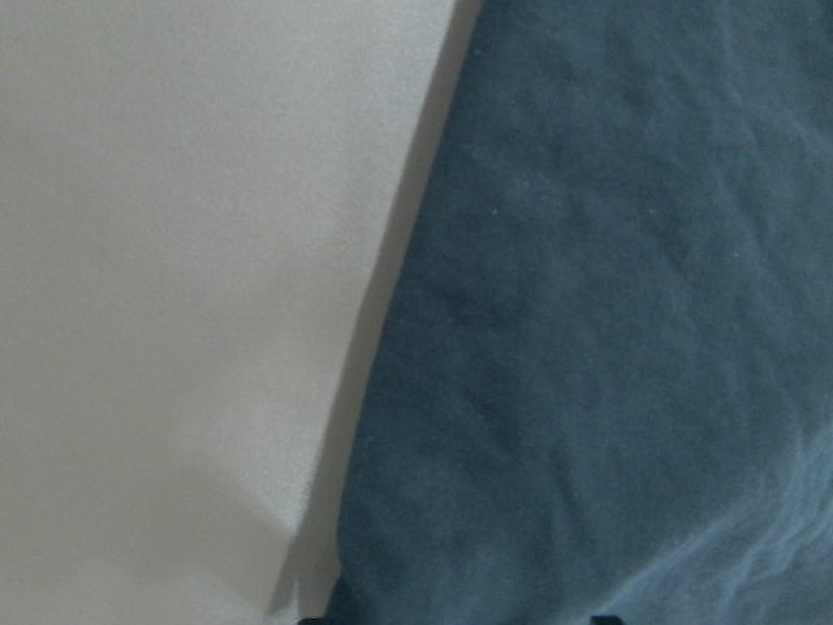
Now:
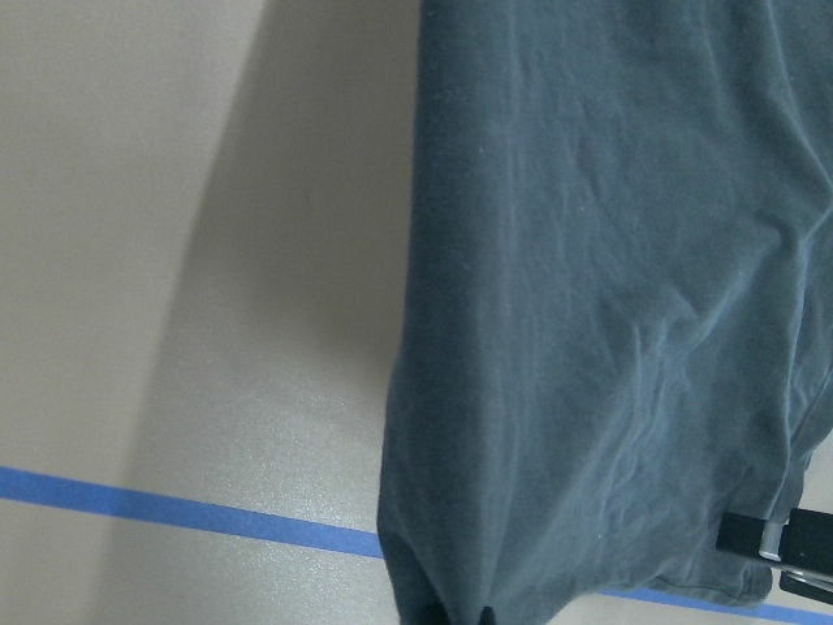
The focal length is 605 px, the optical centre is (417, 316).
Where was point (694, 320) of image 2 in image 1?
out of view
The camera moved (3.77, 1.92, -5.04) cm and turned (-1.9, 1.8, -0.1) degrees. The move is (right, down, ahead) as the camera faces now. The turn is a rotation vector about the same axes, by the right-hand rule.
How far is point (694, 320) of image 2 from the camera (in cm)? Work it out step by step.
Same point in image 1: out of view, so can't triangulate
Estimated depth ≈ 27.5 cm
